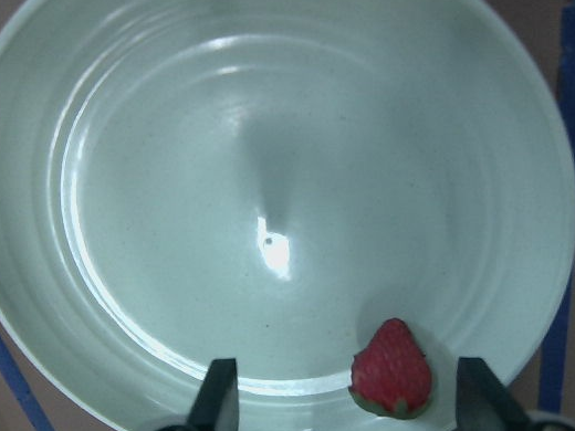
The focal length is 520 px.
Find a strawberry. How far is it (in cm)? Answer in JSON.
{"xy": [391, 377], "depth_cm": 18.8}
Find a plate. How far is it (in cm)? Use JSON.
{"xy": [251, 178], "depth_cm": 17.4}
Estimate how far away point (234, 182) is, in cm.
17.5
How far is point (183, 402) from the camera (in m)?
0.215
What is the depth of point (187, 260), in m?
0.191
